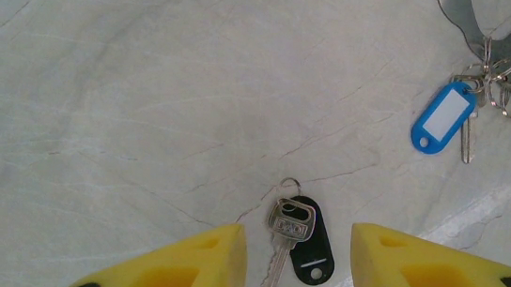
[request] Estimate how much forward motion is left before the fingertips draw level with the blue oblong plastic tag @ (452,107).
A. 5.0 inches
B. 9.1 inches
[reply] A. 5.0 inches
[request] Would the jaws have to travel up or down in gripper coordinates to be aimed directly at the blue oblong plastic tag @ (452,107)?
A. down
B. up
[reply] A. down
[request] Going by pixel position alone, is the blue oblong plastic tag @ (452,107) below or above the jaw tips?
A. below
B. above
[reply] B. above
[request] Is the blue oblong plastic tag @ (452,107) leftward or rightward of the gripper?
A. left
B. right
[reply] B. right
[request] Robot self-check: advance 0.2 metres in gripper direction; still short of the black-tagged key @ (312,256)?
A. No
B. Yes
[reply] A. No
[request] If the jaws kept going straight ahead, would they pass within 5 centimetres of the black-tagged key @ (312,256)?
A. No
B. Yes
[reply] A. No
